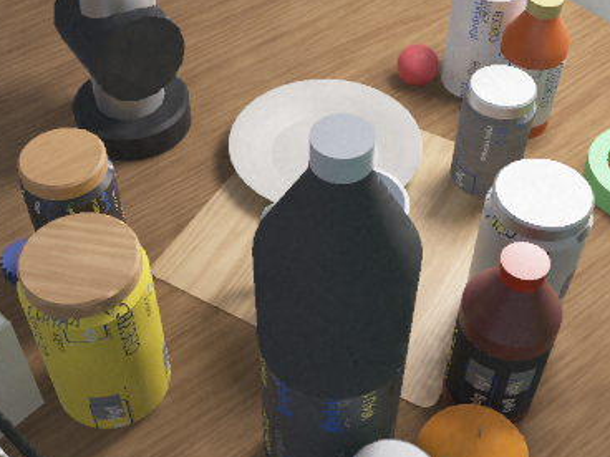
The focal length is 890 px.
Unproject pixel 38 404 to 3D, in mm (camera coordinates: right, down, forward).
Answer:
(-198, 131, 656)

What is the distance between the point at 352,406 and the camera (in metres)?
0.497

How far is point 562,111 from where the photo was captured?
879mm

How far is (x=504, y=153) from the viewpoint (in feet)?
2.461

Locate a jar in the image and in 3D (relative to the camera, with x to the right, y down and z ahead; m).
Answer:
(483, 10), at (0.160, -0.196, 0.803)

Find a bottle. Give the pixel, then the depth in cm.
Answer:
[504,333], 56.6 cm

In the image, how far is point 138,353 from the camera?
23.41 inches

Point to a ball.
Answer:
[418, 65]

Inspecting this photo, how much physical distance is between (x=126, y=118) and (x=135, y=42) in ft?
0.312

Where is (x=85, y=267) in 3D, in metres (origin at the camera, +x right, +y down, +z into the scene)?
(-0.138, 0.024, 0.555)

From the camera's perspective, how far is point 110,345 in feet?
1.865

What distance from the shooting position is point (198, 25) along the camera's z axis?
97.2 cm

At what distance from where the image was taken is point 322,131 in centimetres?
40.3

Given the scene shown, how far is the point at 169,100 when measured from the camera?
83.6cm
